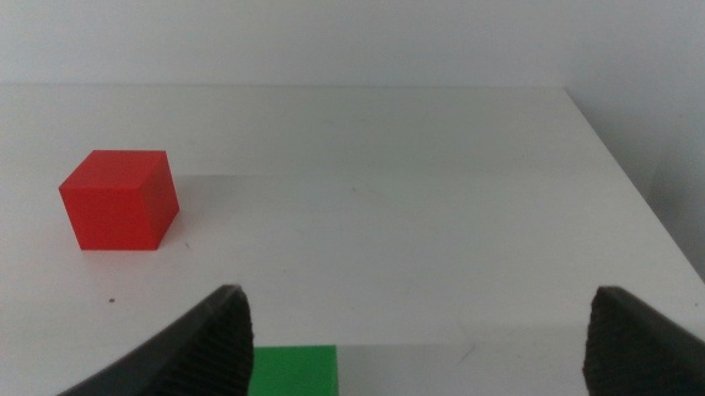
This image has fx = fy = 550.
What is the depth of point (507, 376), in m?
0.289
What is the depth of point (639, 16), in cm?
59.8
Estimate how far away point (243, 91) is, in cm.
62.4
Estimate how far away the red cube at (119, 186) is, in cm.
38.5
